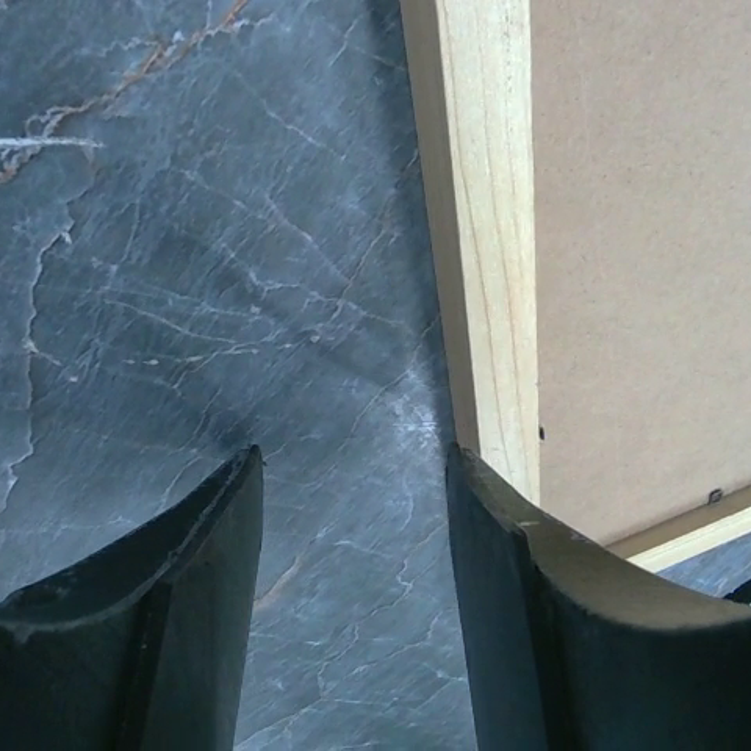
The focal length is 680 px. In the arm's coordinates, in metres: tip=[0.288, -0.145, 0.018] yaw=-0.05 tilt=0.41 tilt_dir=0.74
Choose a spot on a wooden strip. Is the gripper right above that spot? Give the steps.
Wooden strip: pixel (467, 38)
Going straight down, the gripper lands at: (341, 431)
Offset right in the picture ≈ 0.016 m
Offset up in the picture ≈ 0.084 m
Picture right, in the arm's axes = (cos(yaw), sin(yaw)) = (cos(-0.05), sin(-0.05)) = (0.999, -0.050)
Picture up, in the arm's axes = (-sin(yaw), cos(yaw)) = (0.050, 0.999)
Move = offset right · picture right + offset up · picture up = 0.016 · (0.999, -0.050) + 0.084 · (0.050, 0.999) = (0.020, 0.083) m
Goal = tip + move = (0.288, -0.145) + (0.020, 0.083) = (0.308, -0.062) m
Length of the move = √(0.020² + 0.083²) = 0.085 m
Lined up (within 0.02 m)? 0.085 ≥ 0.02, so no
